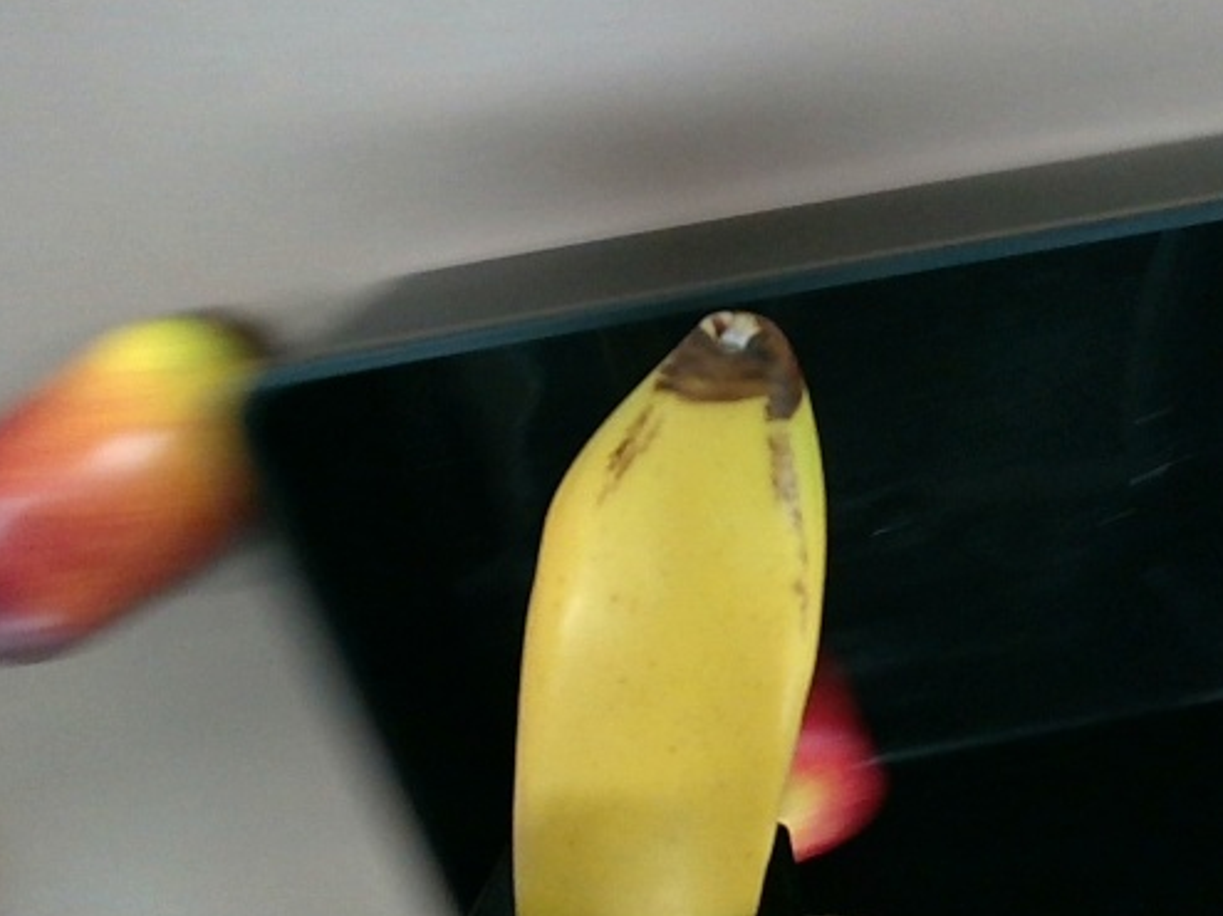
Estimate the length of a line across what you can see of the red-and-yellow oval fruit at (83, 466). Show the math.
Actual size ≈ 6.0 cm
Opposite edges: (30, 396), (174, 586)
Size in pixels = sqrt((174 - 30)^2 + (586 - 396)^2) = 238 px
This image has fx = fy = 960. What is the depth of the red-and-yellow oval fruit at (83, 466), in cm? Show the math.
Distance = focal length * actual size / size in pixels = 960 * 6.0 / 238 = 24.2 cm
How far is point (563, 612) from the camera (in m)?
0.12
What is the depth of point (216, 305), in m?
0.28
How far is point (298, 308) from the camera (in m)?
0.28
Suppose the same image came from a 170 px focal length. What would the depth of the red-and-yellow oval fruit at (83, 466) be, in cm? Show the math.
Distance = focal length * actual size / size in pixels = 170 * 6.0 / 238 = 4.3 cm
